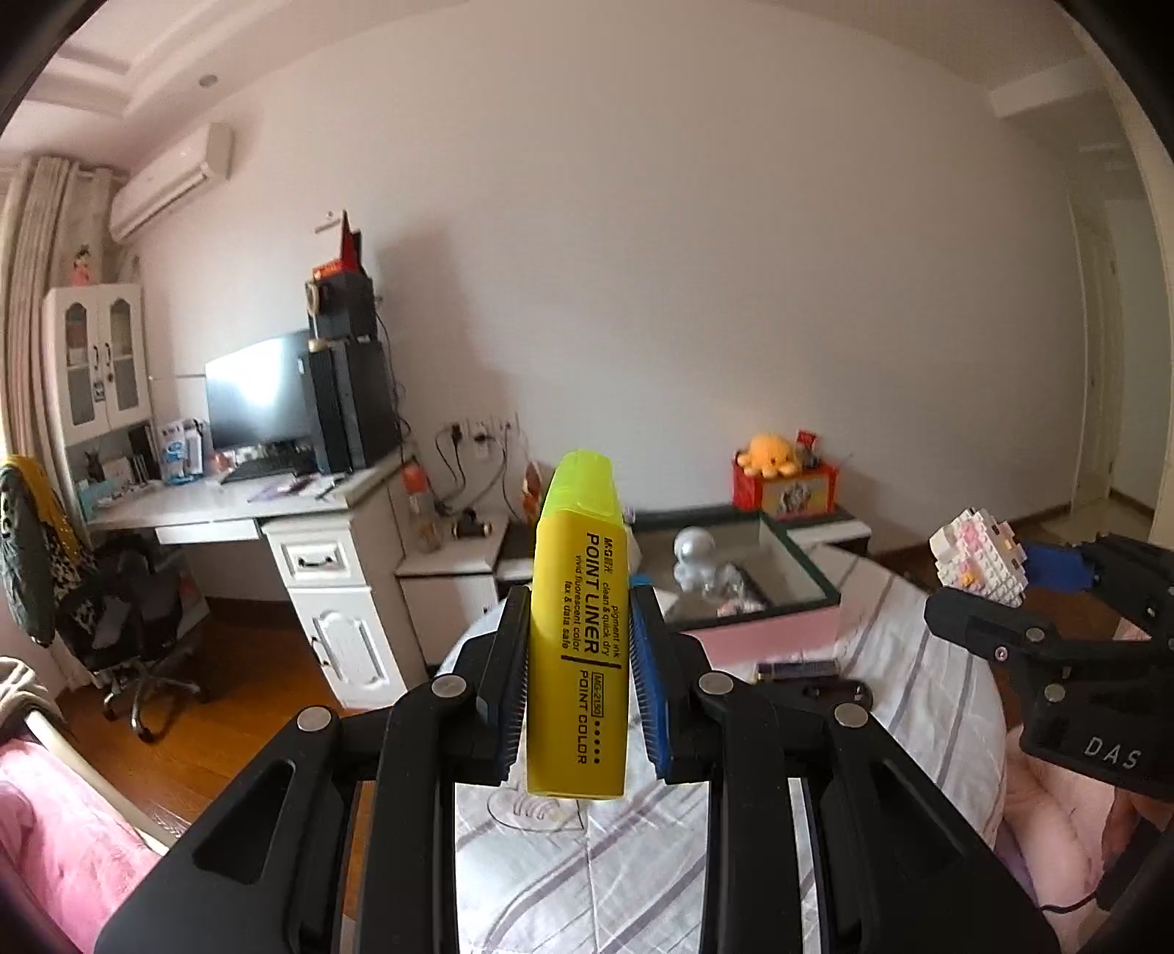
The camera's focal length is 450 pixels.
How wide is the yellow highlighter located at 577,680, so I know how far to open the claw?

2.4 cm

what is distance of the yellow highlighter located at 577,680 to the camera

9.6 cm

